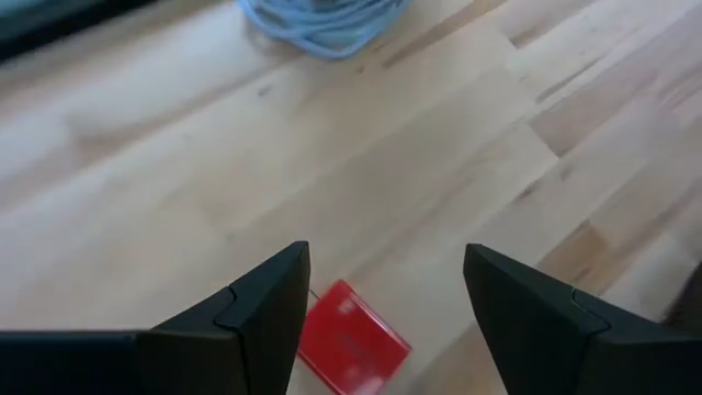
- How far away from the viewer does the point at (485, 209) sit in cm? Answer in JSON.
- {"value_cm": 25.9}
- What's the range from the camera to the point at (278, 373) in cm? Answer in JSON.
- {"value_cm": 7.8}
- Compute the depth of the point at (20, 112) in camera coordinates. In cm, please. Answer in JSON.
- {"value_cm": 23.6}
